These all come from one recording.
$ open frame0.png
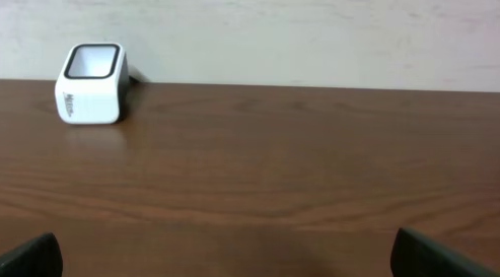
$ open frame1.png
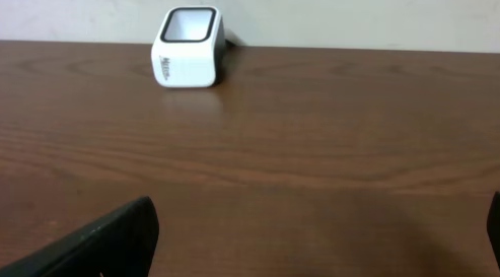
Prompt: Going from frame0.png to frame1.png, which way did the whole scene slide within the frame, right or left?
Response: right

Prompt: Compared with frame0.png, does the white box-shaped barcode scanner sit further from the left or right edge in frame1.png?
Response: left

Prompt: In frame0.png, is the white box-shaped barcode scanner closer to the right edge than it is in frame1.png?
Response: no

